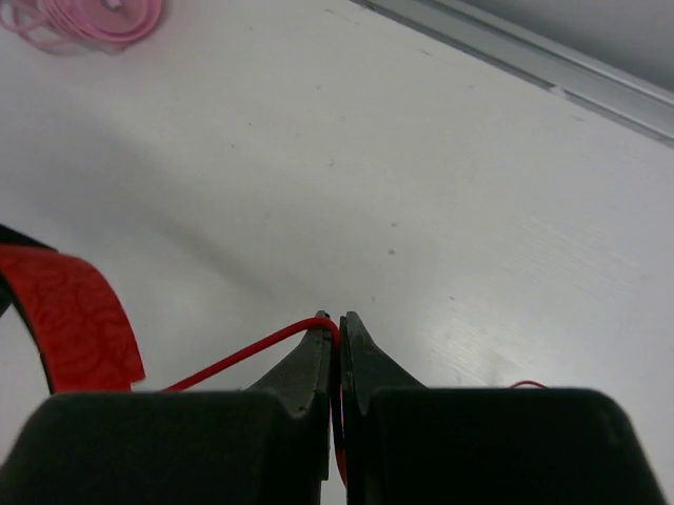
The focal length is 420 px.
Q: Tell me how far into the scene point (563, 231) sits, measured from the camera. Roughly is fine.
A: Approximately 37 centimetres.
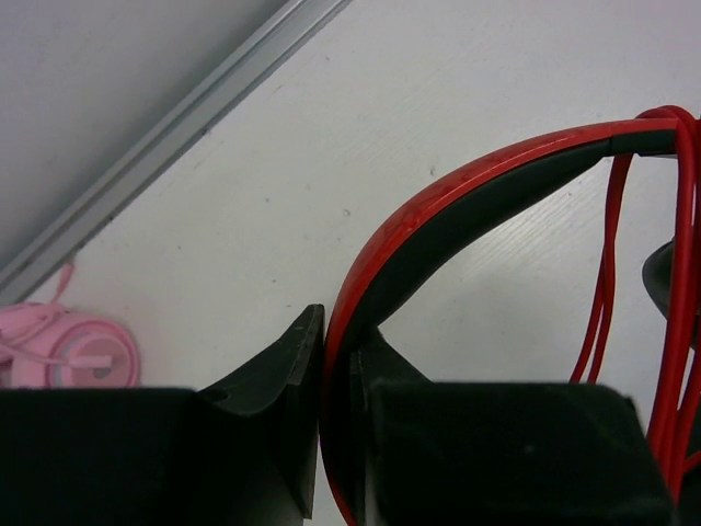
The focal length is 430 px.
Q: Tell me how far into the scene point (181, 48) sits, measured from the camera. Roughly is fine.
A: Approximately 43 centimetres.
